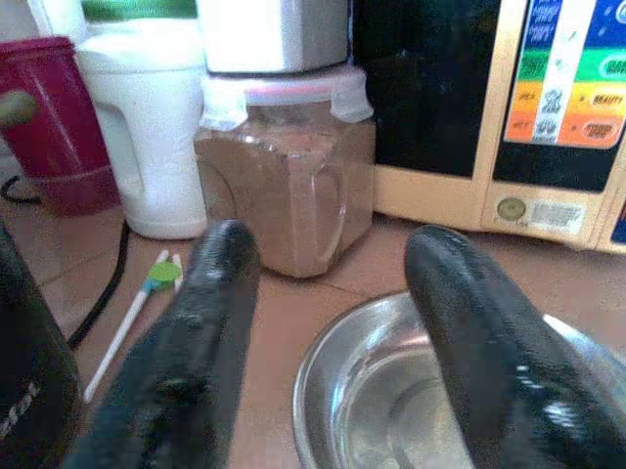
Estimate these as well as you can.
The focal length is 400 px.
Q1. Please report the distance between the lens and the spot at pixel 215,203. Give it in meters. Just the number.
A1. 0.307

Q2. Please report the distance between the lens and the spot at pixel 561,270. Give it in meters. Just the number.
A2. 0.307

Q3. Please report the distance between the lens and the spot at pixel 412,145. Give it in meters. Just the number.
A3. 0.314

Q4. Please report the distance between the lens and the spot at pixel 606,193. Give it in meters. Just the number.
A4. 0.269

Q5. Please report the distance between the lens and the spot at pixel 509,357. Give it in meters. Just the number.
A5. 0.061

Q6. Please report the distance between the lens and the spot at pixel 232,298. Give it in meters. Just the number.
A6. 0.073

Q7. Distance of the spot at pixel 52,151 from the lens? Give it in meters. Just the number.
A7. 0.374

